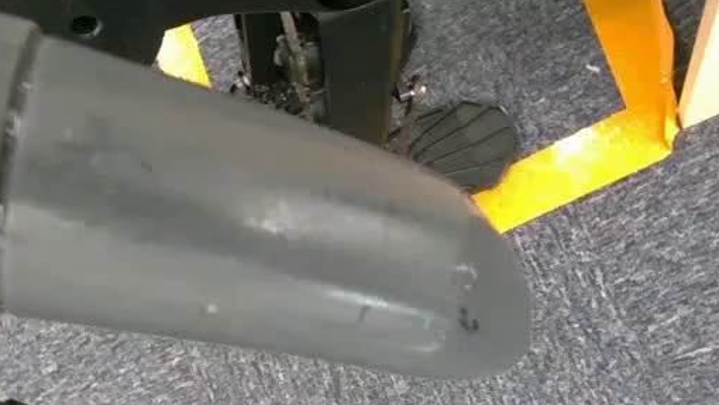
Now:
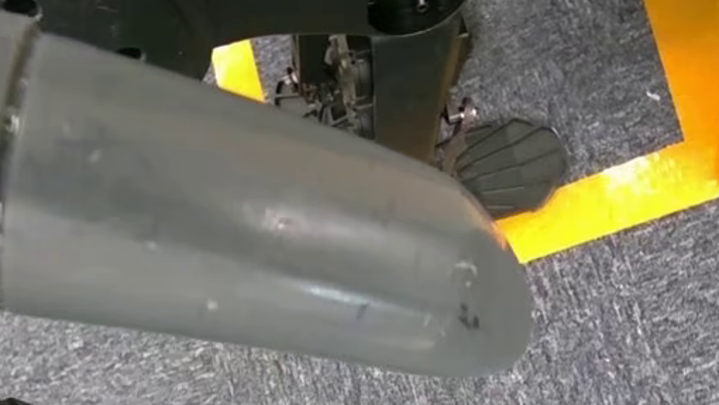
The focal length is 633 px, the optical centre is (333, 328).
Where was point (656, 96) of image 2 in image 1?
[595, 68]
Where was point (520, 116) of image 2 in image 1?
[469, 99]
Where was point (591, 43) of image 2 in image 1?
[529, 23]
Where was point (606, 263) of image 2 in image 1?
[565, 232]
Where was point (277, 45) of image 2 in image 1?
[225, 53]
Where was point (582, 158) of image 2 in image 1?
[532, 134]
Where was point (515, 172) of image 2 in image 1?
[469, 154]
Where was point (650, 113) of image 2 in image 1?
[592, 85]
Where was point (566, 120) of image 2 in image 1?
[513, 99]
